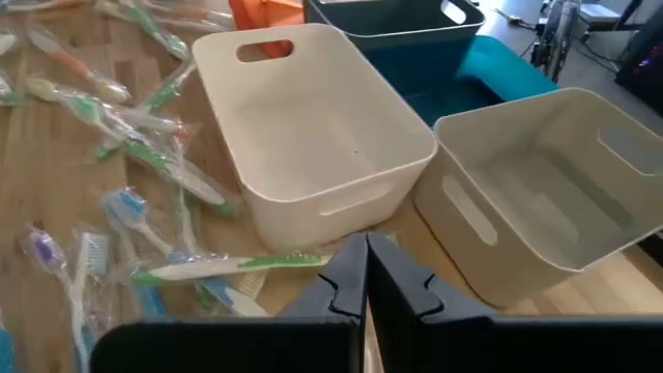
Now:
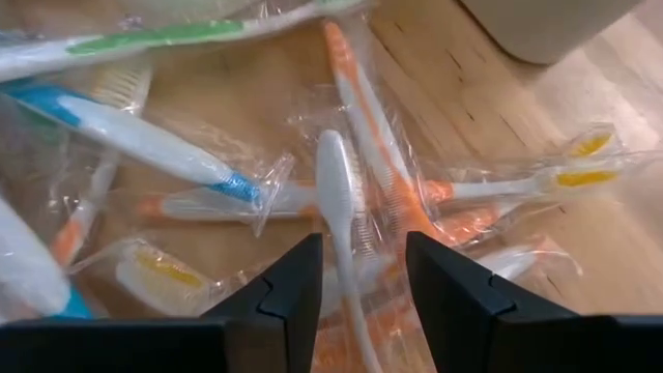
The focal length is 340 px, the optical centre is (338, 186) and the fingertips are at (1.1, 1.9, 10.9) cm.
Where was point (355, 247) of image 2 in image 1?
out of view
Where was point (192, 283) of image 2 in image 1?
out of view
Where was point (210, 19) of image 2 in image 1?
[305, 254]
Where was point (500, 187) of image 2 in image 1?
out of view
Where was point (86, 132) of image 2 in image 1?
[232, 308]
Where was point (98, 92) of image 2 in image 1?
[241, 286]
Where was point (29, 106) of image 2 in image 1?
[212, 291]
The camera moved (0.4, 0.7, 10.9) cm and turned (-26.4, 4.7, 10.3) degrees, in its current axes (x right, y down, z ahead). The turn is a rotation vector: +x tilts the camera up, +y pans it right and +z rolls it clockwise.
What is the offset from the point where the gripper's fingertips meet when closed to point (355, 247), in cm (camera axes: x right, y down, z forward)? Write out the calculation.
In image 1: out of view, so can't triangulate
Depth by eye ≈ 12.4 cm
Right of the camera = (x − centre x) × depth / focal length = (355 − 338) × 12.4 / 340 = 0.6 cm
Down from the camera = (y − centre y) × depth / focal length = (247 − 186) × 12.4 / 340 = 2.2 cm
From the fingertips = (right, down, depth) − fingertips = (0.6, 2.2, 12.4) − (1.1, 1.9, 10.9) = (-0.5, 0.3, 1.5) cm
Would the fingertips close on that exact spot? maybe
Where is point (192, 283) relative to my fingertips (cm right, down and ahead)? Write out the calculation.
In image 1: out of view, so can't triangulate
Depth by eye ≈ 11.3 cm
Right of the camera = (x − centre x) × depth / focal length = (192 − 338) × 11.3 / 340 = -4.9 cm
Down from the camera = (y − centre y) × depth / focal length = (283 − 186) × 11.3 / 340 = 3.2 cm
From the fingertips = (right, down, depth) − fingertips = (-4.9, 3.2, 11.3) − (1.1, 1.9, 10.9) = (-6.0, 1.3, 0.4) cm
Would the fingertips close on that exact spot? no
